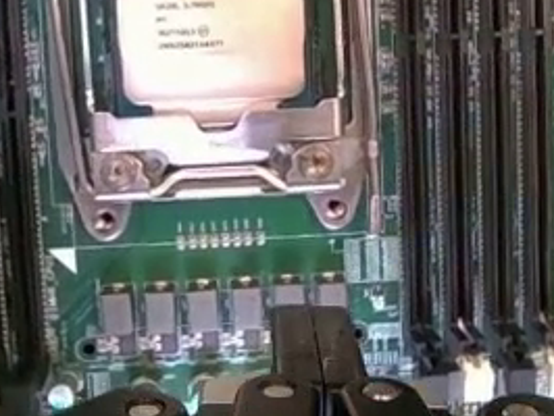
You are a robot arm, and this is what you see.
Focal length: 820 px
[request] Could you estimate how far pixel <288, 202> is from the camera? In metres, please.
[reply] 0.201 m
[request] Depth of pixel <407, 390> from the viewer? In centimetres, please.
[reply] 11.7 cm
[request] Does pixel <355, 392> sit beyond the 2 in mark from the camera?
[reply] yes
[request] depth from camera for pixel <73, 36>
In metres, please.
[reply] 0.185 m
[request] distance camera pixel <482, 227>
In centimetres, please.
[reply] 20.1 cm
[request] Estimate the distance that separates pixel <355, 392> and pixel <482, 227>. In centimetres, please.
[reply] 9.5 cm
